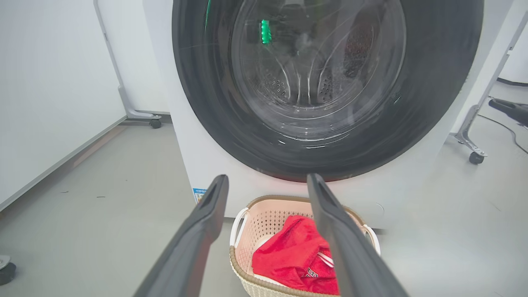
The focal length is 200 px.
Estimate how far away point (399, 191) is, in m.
0.489
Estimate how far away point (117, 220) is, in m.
0.546
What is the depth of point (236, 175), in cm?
50.3
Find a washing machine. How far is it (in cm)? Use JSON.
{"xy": [314, 83], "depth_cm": 40.5}
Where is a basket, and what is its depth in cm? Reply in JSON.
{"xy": [266, 213], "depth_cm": 50.3}
